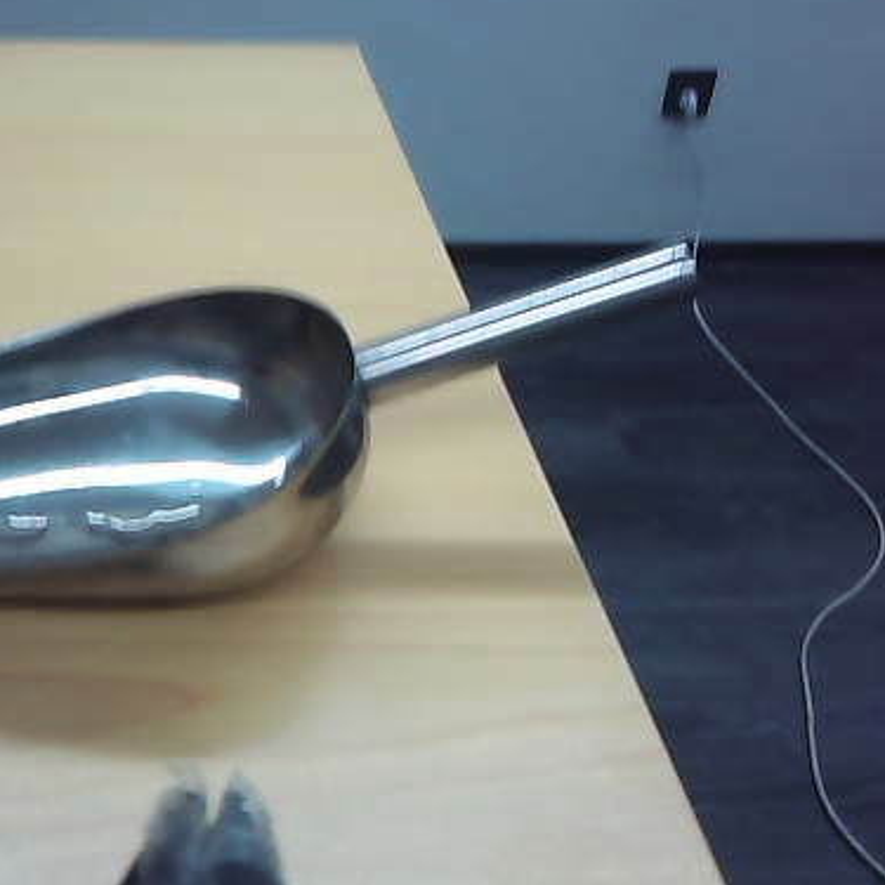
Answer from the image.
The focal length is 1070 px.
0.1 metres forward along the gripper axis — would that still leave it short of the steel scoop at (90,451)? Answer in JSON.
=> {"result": true}
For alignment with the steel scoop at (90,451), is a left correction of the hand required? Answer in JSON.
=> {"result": true}
